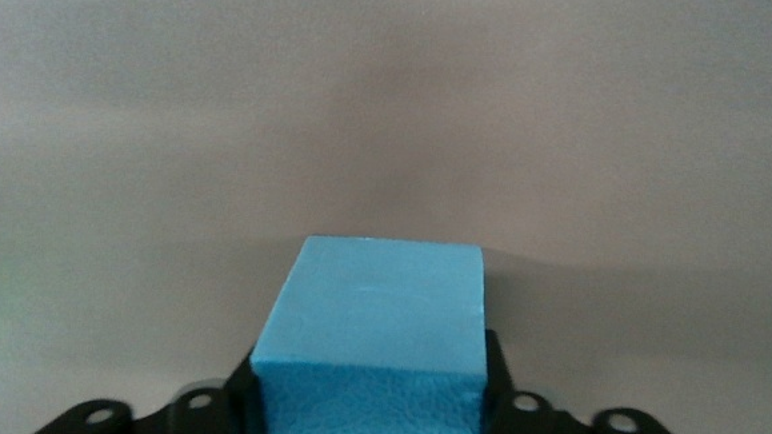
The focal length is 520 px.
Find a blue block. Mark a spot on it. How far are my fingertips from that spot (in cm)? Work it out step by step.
Where the fingertips would meet: at (379, 369), depth ≈ 16.4 cm
Blue block: at (368, 358), depth ≈ 12.3 cm
Forward = object depth - fingertip depth = 12.3 - 16.4 = -4.1 cm
Right of the fingertips ≈ 0.0 cm
Down from the fingertips ≈ -1.8 cm
Straight-line distance = √(forward² + right² + down²) = √((-4.1)² + 0.0² + (-1.8)²) = 4.5 cm
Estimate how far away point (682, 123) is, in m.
0.14
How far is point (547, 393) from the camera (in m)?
0.19
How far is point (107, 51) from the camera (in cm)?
15.1
